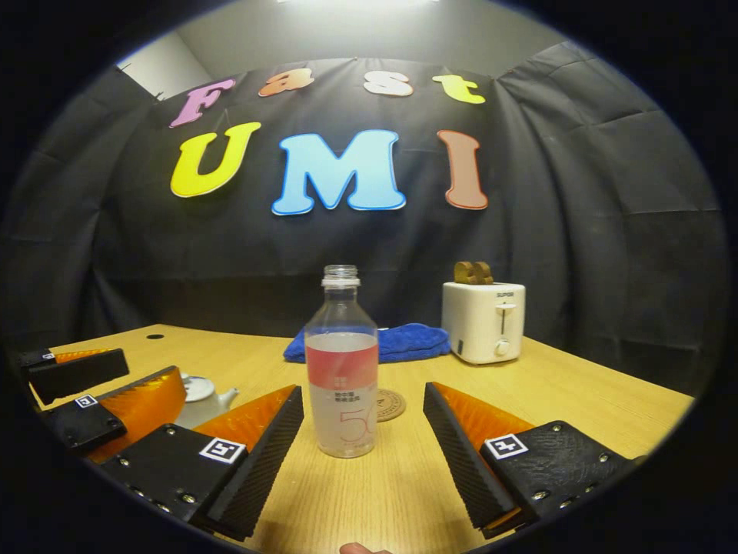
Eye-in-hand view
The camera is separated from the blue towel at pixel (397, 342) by 19 inches.
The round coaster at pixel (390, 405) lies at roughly 10 inches from the camera.
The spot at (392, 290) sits 24 inches from the camera.
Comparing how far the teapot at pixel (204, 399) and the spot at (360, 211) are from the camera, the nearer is the teapot at pixel (204, 399).
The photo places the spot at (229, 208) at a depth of 23 inches.
